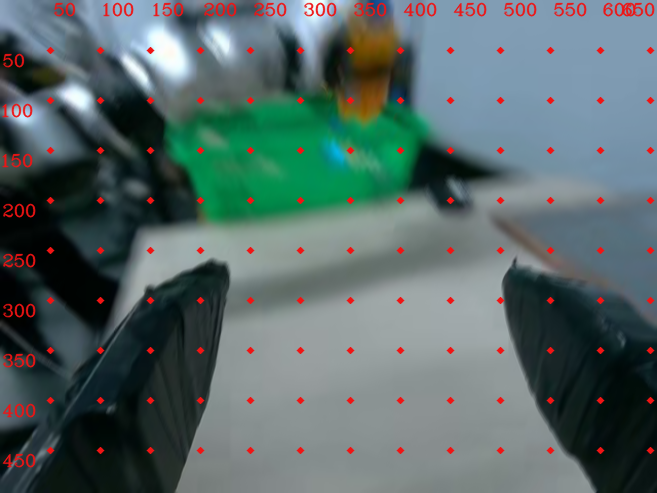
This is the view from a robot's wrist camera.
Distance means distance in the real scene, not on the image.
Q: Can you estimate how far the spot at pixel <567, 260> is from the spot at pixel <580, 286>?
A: Around 43.5 cm.
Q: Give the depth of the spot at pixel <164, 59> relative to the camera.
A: Around 29.6 cm.
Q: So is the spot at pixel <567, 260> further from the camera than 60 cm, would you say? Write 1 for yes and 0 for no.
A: 0
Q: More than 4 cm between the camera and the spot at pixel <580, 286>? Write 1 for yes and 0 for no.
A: 1
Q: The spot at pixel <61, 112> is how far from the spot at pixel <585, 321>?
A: Around 34.8 cm.
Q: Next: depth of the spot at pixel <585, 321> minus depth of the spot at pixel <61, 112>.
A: Around -22.6 cm.
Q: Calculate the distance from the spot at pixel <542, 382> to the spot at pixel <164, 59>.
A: Around 31.5 cm.
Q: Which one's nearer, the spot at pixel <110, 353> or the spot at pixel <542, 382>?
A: The spot at pixel <110, 353>.
